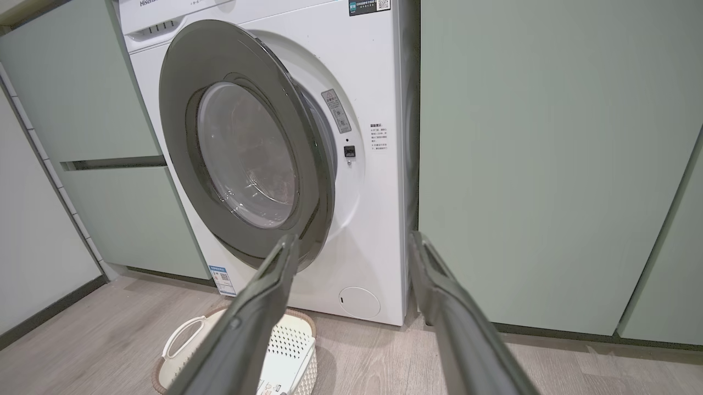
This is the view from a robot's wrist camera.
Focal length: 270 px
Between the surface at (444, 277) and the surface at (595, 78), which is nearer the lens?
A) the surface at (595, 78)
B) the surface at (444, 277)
B
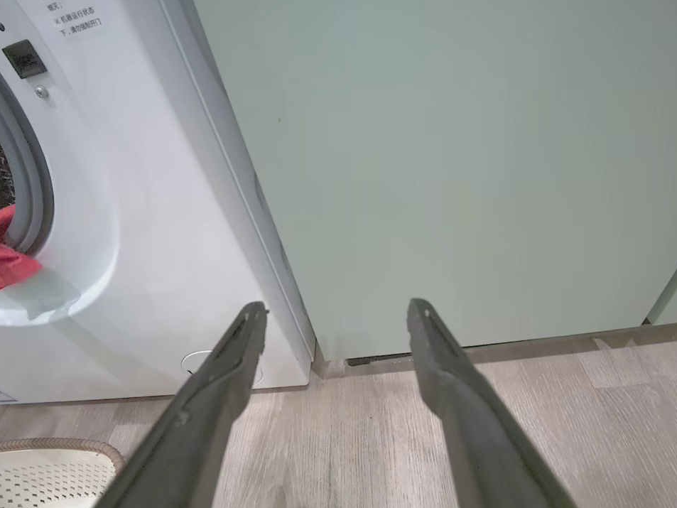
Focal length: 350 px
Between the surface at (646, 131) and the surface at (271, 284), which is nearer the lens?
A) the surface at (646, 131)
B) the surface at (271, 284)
A
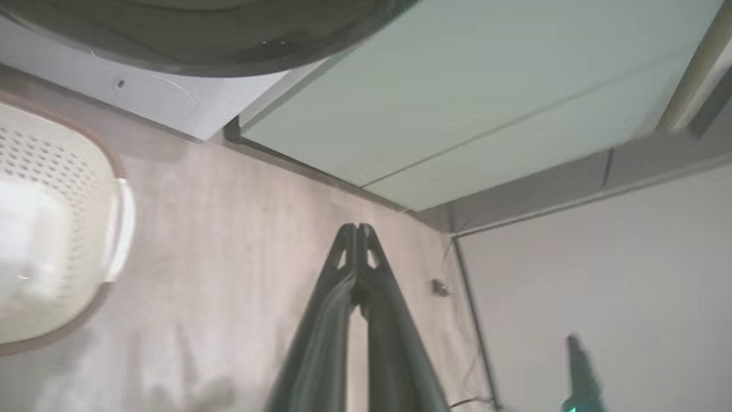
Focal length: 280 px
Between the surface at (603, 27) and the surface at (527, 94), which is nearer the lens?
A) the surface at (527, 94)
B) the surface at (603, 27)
B
